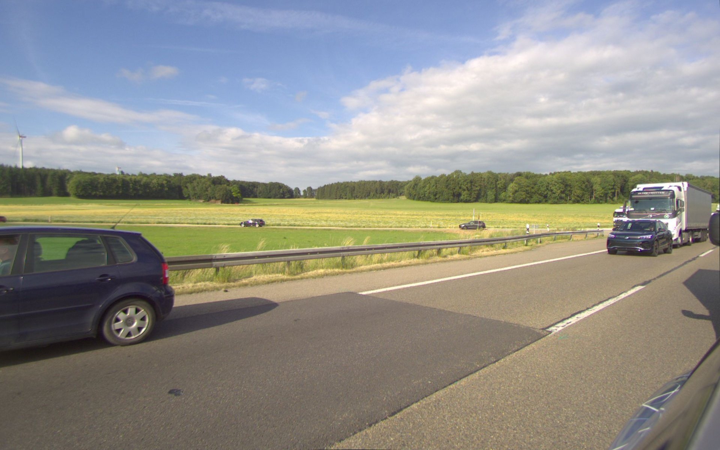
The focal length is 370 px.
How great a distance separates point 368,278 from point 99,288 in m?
6.58

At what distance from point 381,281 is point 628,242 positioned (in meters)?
14.1

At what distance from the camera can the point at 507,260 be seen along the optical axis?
14.5 metres

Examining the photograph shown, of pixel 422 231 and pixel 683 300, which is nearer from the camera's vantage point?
pixel 683 300

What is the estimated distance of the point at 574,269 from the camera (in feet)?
39.0

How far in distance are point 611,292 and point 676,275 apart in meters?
4.43

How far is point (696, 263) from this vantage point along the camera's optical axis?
13421 millimetres

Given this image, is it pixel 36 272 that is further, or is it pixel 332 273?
pixel 332 273

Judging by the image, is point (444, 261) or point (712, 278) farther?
point (444, 261)

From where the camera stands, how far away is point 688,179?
23.1 metres

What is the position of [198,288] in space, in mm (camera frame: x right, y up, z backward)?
(-3446, -1423, -8167)

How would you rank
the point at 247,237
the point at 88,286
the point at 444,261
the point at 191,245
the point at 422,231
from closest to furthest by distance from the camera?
the point at 88,286 < the point at 444,261 < the point at 191,245 < the point at 247,237 < the point at 422,231

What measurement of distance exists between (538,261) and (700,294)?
6.73 metres

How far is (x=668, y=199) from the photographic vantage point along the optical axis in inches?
912

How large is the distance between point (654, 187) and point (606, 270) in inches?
603

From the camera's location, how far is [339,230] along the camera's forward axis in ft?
207

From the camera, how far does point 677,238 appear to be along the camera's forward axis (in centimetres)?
2124

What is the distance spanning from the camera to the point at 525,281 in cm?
947

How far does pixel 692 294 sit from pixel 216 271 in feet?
34.2

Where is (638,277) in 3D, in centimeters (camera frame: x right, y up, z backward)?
(758, -147, -995)

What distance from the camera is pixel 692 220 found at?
23306 mm

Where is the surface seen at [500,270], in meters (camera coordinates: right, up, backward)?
(4.59, -1.50, -11.75)

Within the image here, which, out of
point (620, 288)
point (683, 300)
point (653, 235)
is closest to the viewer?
point (683, 300)
